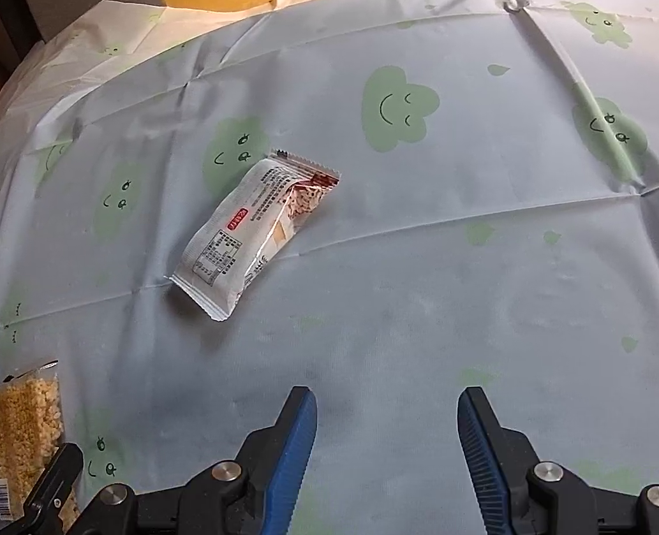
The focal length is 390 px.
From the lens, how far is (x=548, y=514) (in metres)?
0.057

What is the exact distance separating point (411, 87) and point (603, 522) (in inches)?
8.91

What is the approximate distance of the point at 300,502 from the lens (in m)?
0.140

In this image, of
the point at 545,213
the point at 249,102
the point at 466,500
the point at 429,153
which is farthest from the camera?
the point at 249,102

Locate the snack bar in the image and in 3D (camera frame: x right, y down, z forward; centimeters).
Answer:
(261,236), at (-3.2, -1.5, 18.1)

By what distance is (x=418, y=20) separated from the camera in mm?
237

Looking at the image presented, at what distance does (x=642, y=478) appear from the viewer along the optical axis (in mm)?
102

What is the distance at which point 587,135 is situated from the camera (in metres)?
0.170

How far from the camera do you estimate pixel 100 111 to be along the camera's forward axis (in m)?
0.292

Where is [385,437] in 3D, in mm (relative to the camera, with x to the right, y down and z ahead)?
(21, 67, 142)

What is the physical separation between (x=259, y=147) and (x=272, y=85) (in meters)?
0.056

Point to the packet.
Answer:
(22, 421)

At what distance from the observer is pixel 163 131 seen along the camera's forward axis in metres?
0.254

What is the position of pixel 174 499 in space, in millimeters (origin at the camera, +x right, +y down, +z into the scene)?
(-37, 51, 73)

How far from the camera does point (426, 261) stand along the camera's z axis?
168 mm

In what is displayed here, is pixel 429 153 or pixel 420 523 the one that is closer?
pixel 420 523

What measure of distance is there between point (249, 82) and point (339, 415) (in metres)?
0.221

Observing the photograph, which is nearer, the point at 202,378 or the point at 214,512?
the point at 214,512

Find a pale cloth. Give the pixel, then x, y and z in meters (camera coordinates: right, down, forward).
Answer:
(523, 229), at (0.087, -0.018, 0.161)

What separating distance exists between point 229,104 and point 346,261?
0.486ft
